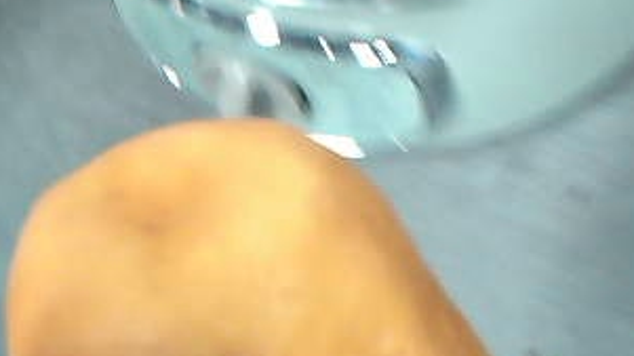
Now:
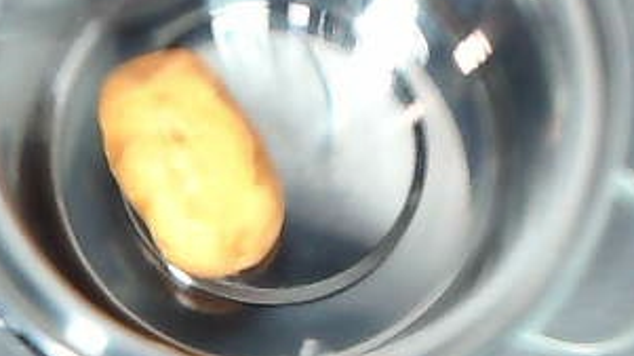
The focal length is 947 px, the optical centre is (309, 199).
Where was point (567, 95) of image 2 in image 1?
out of view
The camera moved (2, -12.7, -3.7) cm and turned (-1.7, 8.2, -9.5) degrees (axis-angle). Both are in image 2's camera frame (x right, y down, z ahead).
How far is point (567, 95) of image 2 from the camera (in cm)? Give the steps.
Match in image 1: out of view, so can't triangulate
Depth by eye ≈ 32.5 cm
